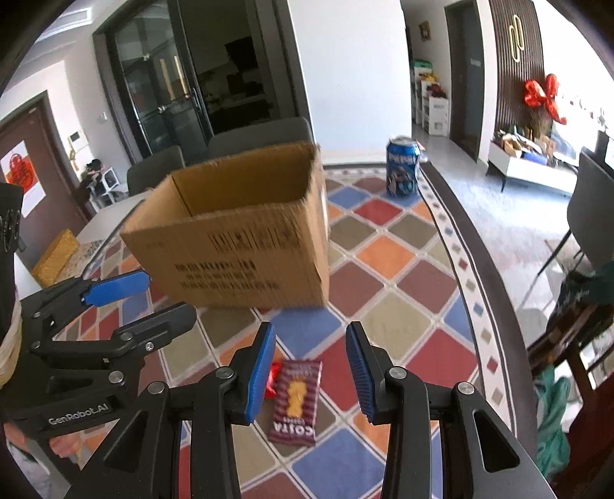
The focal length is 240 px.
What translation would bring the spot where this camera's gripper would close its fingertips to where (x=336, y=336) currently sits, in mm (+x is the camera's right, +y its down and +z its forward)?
(28, 44, 124)

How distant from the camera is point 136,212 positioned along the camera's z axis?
236 mm

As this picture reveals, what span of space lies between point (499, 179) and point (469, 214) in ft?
2.79

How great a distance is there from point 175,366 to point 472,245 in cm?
45.8

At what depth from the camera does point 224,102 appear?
2748mm

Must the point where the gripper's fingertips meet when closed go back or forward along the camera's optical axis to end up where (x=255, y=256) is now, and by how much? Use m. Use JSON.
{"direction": "forward", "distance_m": 0.088}

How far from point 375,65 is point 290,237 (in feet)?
4.32

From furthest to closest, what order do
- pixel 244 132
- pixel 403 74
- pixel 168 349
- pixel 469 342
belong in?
pixel 403 74 > pixel 244 132 > pixel 168 349 > pixel 469 342

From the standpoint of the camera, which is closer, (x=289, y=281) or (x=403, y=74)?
(x=289, y=281)

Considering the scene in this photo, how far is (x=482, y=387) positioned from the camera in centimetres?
17.2

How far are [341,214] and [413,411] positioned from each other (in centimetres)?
37.6

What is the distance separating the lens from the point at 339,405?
198 mm

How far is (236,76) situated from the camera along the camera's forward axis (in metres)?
2.56

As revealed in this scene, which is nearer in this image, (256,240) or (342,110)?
(256,240)

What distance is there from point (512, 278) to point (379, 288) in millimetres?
1348

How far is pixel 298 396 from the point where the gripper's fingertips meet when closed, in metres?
0.12

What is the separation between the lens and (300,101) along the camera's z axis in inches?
43.93

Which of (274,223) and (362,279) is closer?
(274,223)

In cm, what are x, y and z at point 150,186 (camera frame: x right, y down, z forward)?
(-71.1, -34.4, 83.6)

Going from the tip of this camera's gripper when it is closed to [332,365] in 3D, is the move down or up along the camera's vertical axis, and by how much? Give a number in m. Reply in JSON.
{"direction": "down", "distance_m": 0.069}

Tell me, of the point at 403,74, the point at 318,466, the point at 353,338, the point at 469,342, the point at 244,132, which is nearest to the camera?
the point at 353,338

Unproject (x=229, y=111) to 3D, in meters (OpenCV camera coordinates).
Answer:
(-1.163, -2.202, 2.747)

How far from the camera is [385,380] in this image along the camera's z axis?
7.3 cm

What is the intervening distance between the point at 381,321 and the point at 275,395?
0.14 m

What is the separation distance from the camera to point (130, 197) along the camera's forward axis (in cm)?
85.4

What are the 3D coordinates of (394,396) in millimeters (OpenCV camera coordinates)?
(28, 44, 66)

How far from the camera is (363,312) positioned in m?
0.27
